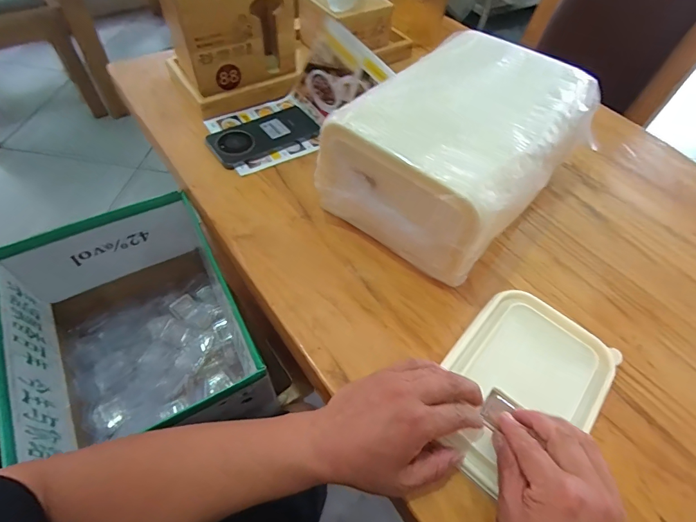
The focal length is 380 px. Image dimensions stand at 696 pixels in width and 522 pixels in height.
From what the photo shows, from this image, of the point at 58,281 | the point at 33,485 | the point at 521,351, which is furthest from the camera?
the point at 58,281

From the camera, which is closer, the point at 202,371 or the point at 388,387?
the point at 388,387

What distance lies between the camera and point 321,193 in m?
0.472

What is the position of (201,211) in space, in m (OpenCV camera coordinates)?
(-0.196, -0.067, 0.509)

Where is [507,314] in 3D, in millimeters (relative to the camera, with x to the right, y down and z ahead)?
(172, 58, 411)

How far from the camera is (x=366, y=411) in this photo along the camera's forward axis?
0.300 metres

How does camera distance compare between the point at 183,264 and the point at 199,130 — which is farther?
the point at 183,264

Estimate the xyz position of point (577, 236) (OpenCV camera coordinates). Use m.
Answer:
(0.306, -0.033, 0.507)

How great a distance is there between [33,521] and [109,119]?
6.121 ft

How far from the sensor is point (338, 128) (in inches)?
15.22

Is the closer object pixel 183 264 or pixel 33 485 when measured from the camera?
pixel 33 485

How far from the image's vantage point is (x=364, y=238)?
18.56 inches

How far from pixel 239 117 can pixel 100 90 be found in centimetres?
141.7

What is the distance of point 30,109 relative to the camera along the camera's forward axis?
1.549 metres

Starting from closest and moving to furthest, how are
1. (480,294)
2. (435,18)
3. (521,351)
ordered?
(521,351)
(480,294)
(435,18)

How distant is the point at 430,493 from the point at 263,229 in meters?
0.325

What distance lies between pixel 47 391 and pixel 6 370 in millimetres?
67

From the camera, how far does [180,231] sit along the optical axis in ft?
1.989

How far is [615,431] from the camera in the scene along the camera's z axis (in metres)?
0.364

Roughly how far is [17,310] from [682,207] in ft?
2.995

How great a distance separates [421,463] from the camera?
305mm

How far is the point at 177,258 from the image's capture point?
643mm

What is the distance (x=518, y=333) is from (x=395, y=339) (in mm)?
130
